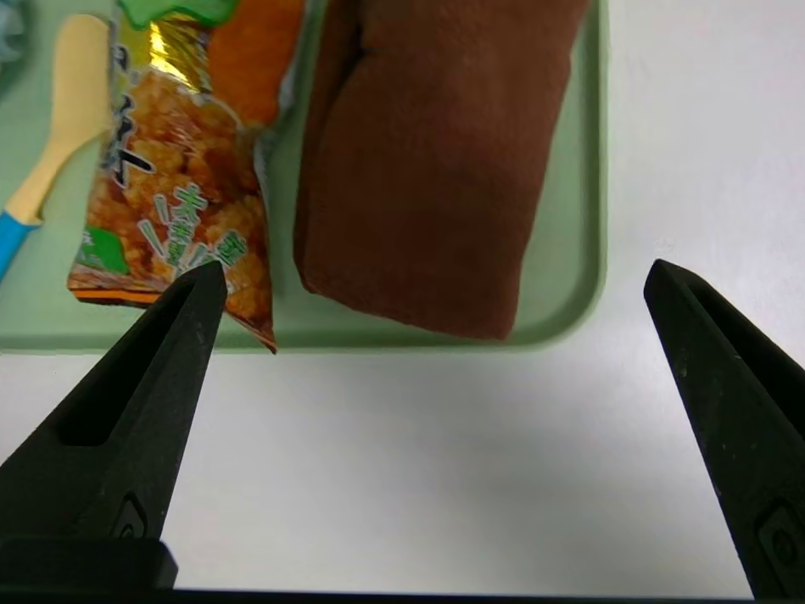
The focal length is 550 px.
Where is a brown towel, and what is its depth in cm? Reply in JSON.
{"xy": [444, 64], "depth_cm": 16.1}
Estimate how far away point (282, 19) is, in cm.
19.9
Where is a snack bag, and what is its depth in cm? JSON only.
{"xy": [202, 47], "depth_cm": 18.6}
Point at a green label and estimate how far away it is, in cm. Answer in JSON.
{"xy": [100, 248], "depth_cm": 20.6}
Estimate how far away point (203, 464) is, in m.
0.29
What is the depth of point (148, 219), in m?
0.19
